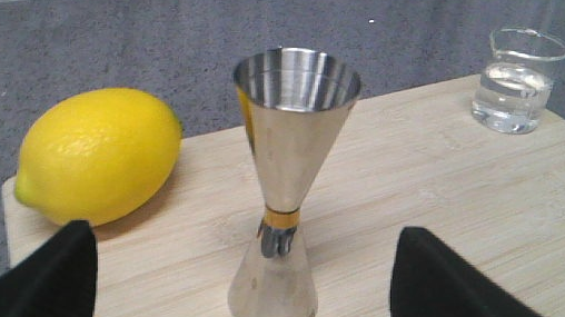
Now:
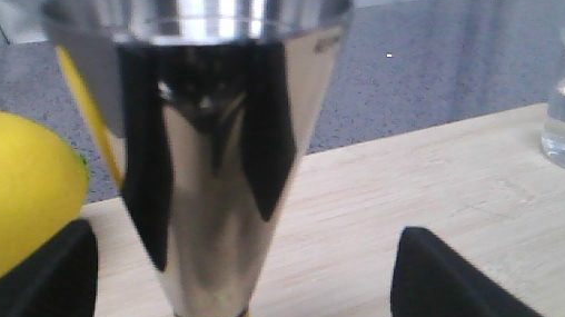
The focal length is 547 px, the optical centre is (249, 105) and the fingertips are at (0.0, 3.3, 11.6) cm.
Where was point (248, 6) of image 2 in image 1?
[315, 67]
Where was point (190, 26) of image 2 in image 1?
[287, 73]
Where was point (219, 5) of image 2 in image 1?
[301, 64]
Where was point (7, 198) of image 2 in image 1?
[152, 143]
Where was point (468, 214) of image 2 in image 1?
[415, 156]
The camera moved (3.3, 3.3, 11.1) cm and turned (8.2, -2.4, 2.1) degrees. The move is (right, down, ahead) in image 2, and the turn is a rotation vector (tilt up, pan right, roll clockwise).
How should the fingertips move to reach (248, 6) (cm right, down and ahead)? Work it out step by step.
Same point in image 1: (315, 67)
Lens distortion: small
With the camera's turn undone = (315, 67) rotated by (-8.2, 2.4, -2.1) degrees = (338, 143)
Shift in y = 143 − 6 = 137 px
Pixels from centre = 143 − 105 = 38 px
Depth = (focal length × move down − pixels from centre × move ahead) ÷ shift = (547 × 3.3 − 38 × 11.1) ÷ 137 = (1805.1 − 421.8) ÷ 137 = 1383.3 ÷ 137 = 10.1 cm
Right of the camera = (x − centre x) × depth ÷ focal length = (248 − 249) × 10.1 ÷ 547 = 0.0 cm
Down from the camera = (y − centre y) × depth ÷ focal length = (6 − 105) × 10.1 ÷ 547 = -1.8 cm
Offset = (right, down, depth) − fingertips = (0.0, -1.8, 10.1) − (0.0, 3.3, 11.6) = (0.0, -5.1, -1.5) cm
Between the fingers? no
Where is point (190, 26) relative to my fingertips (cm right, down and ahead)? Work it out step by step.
Same point in image 1: (287, 73)
Lens distortion: small
With the camera's turn undone = (287, 73) rotated by (-8.2, 2.4, -2.1) degrees = (310, 150)
Shift in y = 150 − 26 = 124 px
Pixels from centre = 150 − 105 = 45 px
Depth = (focal length × move down − pixels from centre × move ahead) ÷ shift = (547 × 3.3 − 45 × 11.1) ÷ 124 = (1805.1 − 499.5) ÷ 124 = 1305.6 ÷ 124 = 10.5 cm
Right of the camera = (x − centre x) × depth ÷ focal length = (190 − 249) × 10.5 ÷ 547 = -1.1 cm
Down from the camera = (y − centre y) × depth ÷ focal length = (26 − 105) × 10.5 ÷ 547 = -1.5 cm
Offset = (right, down, depth) − fingertips = (-1.1, -1.5, 10.5) − (0.0, 3.3, 11.6) = (-1.1, -4.8, -1.1) cm
Between the fingers? no
